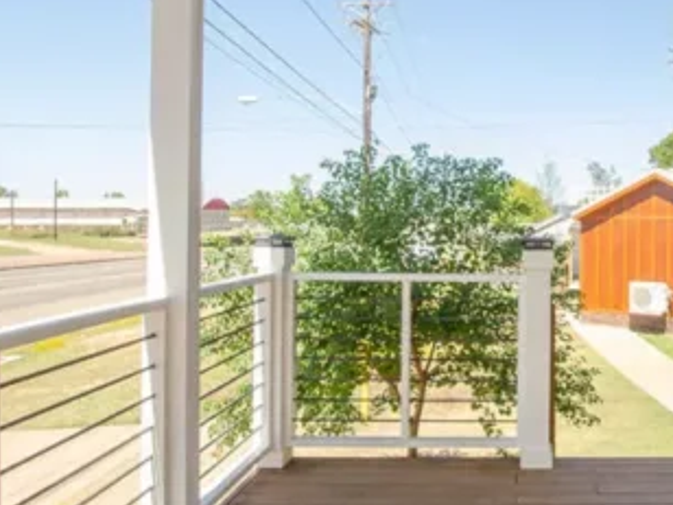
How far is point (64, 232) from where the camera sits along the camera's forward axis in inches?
653

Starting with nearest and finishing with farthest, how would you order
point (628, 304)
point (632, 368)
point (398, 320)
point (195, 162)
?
point (195, 162)
point (398, 320)
point (632, 368)
point (628, 304)

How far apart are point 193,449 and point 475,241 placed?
10.0 ft

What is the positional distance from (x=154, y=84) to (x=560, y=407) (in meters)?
4.06

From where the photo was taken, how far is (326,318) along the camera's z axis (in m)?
5.32

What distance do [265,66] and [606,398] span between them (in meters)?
8.02

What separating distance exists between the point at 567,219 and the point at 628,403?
6.17 meters

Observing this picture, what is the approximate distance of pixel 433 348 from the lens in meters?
5.42

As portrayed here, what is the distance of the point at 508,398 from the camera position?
17.1 feet

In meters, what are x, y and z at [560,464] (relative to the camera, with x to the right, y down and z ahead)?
(1.02, 0.97, 3.69)

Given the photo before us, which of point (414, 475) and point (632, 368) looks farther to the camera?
point (632, 368)

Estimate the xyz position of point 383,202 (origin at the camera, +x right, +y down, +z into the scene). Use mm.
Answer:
(337, -344, 5680)

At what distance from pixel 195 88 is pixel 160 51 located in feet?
0.51

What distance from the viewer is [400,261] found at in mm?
5599

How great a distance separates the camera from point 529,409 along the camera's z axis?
3.70 metres

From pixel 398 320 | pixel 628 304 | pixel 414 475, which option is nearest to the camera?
pixel 414 475

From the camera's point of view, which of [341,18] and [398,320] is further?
[341,18]

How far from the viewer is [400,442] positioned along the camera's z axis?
13.0 ft

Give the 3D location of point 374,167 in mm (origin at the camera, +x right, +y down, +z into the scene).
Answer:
(285, -599, 5852)

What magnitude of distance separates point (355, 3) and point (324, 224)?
8791 millimetres

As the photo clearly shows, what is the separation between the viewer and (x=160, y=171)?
2867 millimetres

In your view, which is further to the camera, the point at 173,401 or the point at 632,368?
the point at 632,368

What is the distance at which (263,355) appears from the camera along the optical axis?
3.89 meters
